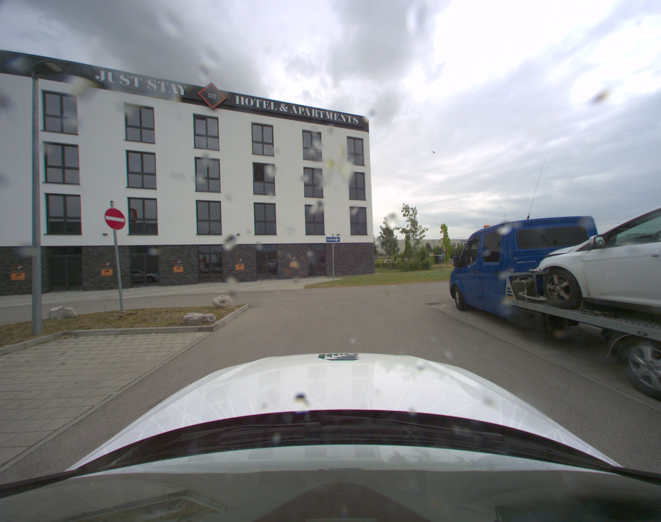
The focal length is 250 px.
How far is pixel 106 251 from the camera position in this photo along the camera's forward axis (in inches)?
639

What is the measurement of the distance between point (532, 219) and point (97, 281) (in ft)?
73.5

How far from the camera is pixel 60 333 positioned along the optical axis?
521 centimetres

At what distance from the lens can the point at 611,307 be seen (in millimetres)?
3542

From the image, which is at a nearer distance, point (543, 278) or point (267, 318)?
point (543, 278)

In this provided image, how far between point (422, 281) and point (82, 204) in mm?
21848

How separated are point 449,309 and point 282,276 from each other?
14.9m

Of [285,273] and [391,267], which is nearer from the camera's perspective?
[285,273]

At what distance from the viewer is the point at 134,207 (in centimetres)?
1714

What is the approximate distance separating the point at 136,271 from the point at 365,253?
17446mm

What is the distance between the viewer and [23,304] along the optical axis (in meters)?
11.0

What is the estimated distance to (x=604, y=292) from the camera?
3.21 metres

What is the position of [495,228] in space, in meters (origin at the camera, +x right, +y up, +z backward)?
(3.51, 0.67, -5.43)

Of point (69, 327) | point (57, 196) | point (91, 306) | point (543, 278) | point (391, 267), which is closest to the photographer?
point (543, 278)

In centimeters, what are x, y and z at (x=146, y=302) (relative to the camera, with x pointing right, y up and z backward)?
(-781, -175, -1023)

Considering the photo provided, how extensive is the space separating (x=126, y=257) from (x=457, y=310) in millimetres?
19987

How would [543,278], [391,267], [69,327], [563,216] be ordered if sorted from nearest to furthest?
[543,278]
[563,216]
[69,327]
[391,267]

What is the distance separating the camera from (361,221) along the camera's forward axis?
23.2 metres

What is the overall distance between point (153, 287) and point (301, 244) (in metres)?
10.8

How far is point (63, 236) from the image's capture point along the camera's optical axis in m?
15.5

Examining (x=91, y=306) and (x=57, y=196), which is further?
(x=57, y=196)

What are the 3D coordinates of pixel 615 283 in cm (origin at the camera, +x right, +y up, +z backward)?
(346, -30, -305)

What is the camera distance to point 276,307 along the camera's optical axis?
320 inches
